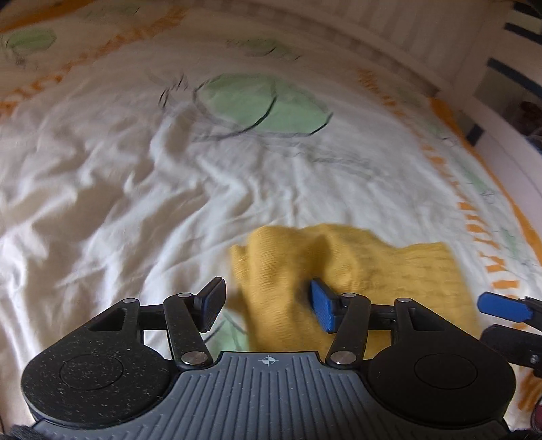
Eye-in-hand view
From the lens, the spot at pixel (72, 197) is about 14.9 centimetres away.
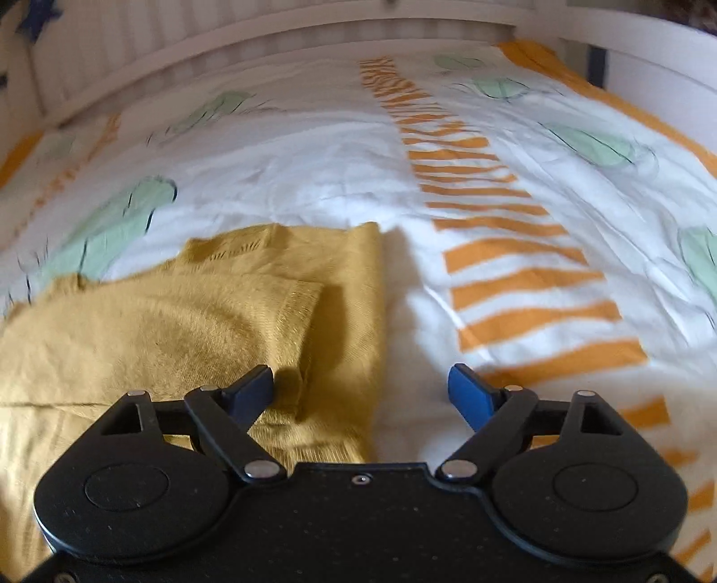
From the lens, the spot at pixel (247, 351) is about 15.7 centimetres away.
